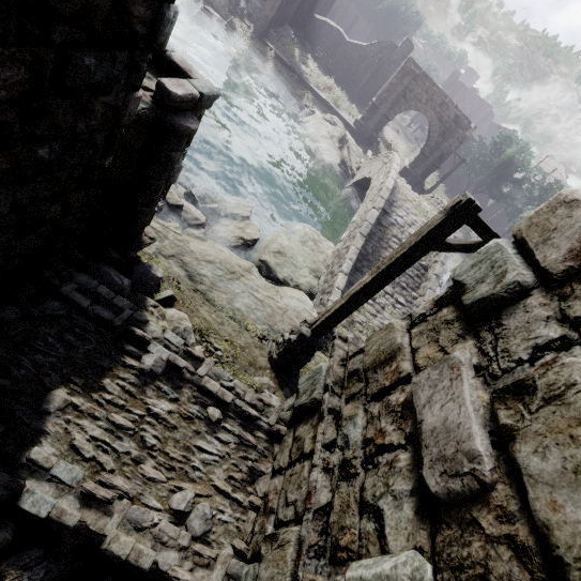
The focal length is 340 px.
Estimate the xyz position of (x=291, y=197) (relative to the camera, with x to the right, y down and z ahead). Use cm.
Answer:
(7, -504, 1874)

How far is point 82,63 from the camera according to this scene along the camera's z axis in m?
2.31

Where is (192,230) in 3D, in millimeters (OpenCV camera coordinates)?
(-2760, -1671, 9745)

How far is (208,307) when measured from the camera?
23.8 feet

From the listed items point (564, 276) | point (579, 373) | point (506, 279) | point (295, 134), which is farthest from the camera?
point (295, 134)

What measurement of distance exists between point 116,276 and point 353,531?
4.19 m

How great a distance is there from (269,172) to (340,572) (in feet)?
60.8

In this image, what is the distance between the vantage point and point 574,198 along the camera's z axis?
2616 mm

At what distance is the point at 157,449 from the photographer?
3.55m

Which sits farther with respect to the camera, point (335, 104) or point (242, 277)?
point (335, 104)

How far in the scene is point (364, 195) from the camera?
70.9 feet

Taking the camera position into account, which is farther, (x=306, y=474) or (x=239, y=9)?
(x=239, y=9)

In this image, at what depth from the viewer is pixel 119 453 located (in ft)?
11.0

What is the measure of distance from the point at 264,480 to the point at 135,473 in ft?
4.68

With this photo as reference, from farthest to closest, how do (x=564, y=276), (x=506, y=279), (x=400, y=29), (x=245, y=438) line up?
(x=400, y=29) → (x=245, y=438) → (x=506, y=279) → (x=564, y=276)

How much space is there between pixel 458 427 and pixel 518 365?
569 millimetres

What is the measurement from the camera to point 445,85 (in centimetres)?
6898

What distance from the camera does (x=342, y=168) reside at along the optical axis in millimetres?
23403

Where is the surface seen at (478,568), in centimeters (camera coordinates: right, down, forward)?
(96, 142, 169)

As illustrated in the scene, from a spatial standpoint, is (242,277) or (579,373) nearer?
(579,373)

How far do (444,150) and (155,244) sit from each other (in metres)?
27.2

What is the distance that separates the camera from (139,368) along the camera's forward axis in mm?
3881

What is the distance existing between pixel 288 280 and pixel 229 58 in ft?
63.0
